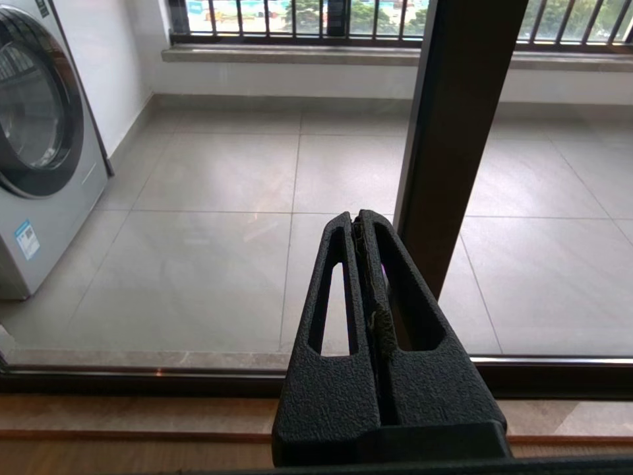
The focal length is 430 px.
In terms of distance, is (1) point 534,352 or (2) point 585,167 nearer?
(1) point 534,352

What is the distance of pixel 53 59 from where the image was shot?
1.247m

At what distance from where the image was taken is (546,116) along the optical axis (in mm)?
2047

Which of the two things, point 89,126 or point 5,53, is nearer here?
point 5,53

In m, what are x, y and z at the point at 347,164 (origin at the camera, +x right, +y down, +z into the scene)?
(0.122, -0.305, 1.784)

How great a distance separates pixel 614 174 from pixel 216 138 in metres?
1.686

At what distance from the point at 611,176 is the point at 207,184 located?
64.00 inches

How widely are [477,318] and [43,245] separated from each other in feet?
4.243

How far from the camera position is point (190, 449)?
952 millimetres

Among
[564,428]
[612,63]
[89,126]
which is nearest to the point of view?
[564,428]

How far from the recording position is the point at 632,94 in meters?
1.938

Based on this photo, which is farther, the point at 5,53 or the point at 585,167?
the point at 585,167

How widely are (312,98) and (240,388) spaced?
1.490 m

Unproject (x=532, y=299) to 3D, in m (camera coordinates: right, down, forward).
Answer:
(0.652, 0.187, 1.283)

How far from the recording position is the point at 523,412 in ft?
3.436

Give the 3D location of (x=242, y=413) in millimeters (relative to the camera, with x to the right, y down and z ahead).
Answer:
(-176, 416, 1001)

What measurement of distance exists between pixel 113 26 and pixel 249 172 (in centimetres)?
80.3

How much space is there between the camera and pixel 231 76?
6.661 ft

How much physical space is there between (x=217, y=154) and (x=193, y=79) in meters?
0.487

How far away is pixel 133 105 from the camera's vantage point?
6.238 feet

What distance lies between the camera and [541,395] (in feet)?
3.549

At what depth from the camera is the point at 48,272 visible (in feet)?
4.213

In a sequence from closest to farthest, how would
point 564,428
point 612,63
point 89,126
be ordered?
point 564,428 → point 89,126 → point 612,63
